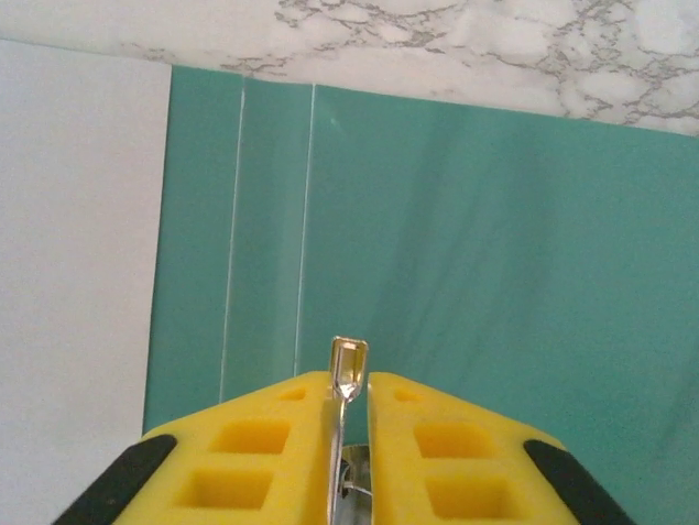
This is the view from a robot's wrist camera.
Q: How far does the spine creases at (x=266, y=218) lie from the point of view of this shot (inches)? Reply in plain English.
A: The spine creases at (x=266, y=218) sits 4.9 inches from the camera.
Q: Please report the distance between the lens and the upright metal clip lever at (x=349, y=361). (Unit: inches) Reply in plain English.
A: The upright metal clip lever at (x=349, y=361) appears at a camera distance of 3.7 inches.
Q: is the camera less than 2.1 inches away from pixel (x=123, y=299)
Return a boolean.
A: false
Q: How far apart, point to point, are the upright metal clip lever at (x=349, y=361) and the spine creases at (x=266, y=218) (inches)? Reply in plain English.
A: From the upright metal clip lever at (x=349, y=361) to the spine creases at (x=266, y=218) it is 2.1 inches.
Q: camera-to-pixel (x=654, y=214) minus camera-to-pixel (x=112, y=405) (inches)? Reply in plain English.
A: In this image, pixel (x=654, y=214) is behind pixel (x=112, y=405) by roughly 1.3 inches.
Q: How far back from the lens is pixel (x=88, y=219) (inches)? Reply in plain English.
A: The depth of pixel (x=88, y=219) is 4.6 inches.
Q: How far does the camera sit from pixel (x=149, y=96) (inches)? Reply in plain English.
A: The camera is separated from pixel (x=149, y=96) by 4.7 inches.
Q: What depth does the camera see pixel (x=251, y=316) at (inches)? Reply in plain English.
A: The range from the camera to pixel (x=251, y=316) is 4.8 inches.
